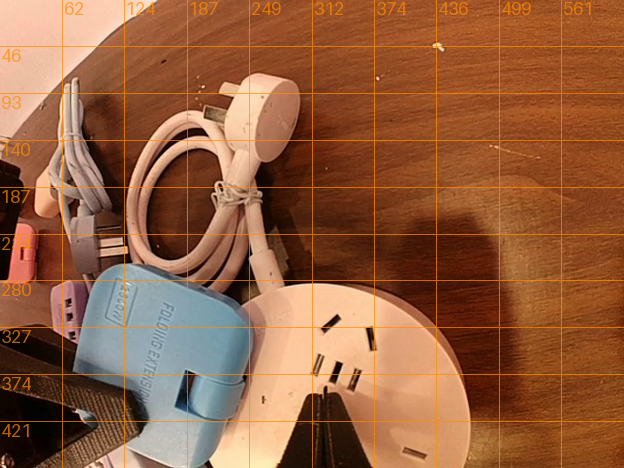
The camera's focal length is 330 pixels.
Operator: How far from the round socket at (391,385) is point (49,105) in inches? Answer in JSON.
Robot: {"value_in": 20.0}
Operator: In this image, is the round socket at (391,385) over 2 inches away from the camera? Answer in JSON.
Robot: {"value": true}
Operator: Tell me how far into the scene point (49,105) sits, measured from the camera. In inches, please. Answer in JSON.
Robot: {"value_in": 12.9}
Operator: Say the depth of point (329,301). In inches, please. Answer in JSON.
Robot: {"value_in": 3.8}
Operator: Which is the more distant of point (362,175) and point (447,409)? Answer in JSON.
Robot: {"value": "point (362,175)"}
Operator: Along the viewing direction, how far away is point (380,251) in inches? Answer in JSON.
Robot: {"value_in": 5.0}
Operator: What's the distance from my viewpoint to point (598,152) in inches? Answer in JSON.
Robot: {"value_in": 3.7}
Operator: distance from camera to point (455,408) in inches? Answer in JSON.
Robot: {"value_in": 3.0}
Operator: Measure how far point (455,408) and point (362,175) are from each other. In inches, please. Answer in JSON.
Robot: {"value_in": 3.7}
